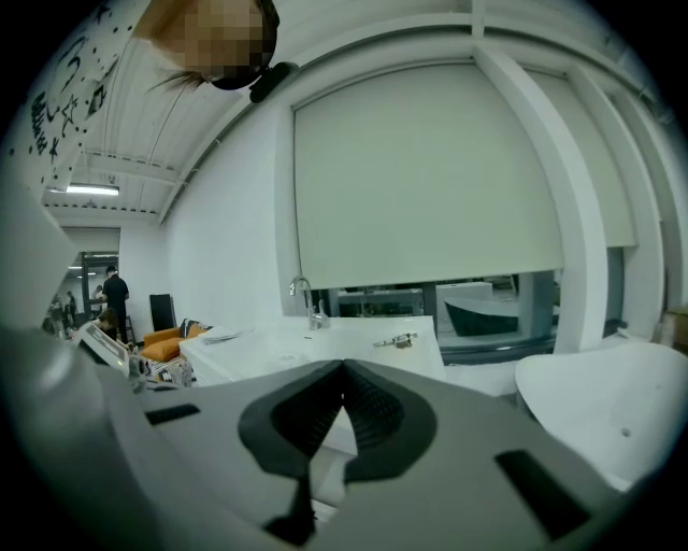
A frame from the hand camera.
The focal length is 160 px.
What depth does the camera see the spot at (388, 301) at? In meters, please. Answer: 1.380 m.
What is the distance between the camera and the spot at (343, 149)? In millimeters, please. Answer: 849 mm.
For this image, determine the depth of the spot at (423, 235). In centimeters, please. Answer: 72.6 cm.
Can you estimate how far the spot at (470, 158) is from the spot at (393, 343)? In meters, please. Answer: 0.949 m.
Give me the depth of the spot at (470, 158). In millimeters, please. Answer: 593 mm.
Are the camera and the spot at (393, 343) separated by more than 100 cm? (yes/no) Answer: No.
